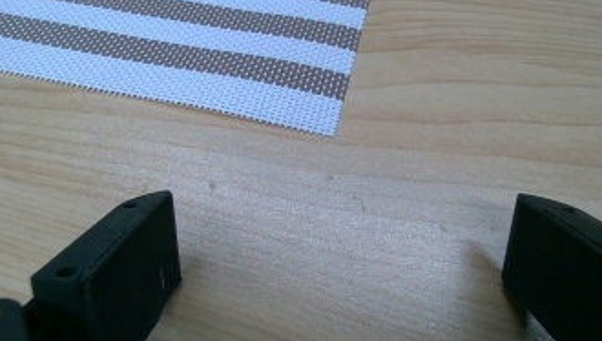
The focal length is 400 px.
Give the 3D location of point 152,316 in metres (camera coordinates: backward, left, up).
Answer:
(-0.077, 0.029, -0.029)

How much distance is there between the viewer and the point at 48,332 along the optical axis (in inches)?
2.29

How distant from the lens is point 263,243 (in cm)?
10.5

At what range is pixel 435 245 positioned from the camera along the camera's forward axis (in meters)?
0.105

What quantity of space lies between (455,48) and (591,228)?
0.300ft

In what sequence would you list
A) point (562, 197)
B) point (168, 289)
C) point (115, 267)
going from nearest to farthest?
point (115, 267) < point (168, 289) < point (562, 197)

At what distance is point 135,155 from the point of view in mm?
120

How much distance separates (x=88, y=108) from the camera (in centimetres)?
12.9

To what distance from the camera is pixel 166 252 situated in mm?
81

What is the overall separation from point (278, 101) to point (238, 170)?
28 millimetres

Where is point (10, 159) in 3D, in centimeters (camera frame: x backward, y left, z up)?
(-12.0, 8.8, 0.3)

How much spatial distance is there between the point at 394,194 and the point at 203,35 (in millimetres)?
89

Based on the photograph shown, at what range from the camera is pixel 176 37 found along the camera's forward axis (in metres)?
0.144

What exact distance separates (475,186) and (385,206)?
27 mm

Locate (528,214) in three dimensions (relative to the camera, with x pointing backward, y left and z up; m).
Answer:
(-0.077, -0.045, -0.009)

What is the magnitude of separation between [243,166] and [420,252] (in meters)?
0.055

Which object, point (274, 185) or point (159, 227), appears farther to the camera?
point (274, 185)

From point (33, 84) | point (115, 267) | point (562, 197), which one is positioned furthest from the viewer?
point (33, 84)

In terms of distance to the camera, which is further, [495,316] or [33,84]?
[33,84]

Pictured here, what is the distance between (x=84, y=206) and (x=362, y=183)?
0.079 metres

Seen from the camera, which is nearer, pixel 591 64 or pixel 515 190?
pixel 515 190

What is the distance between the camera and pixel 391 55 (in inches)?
5.48

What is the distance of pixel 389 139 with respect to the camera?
122 mm
